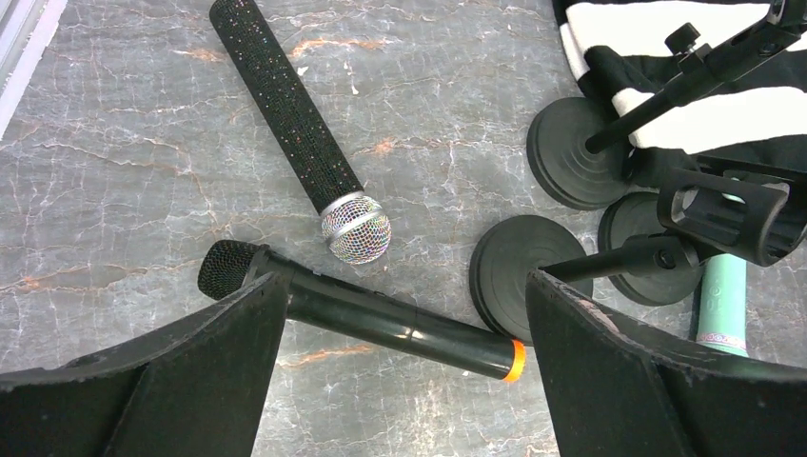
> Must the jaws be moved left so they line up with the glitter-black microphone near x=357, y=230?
yes
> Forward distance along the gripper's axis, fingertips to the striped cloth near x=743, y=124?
That'd be 26.2 centimeters.
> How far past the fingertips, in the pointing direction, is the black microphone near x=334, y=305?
6.1 centimeters more.
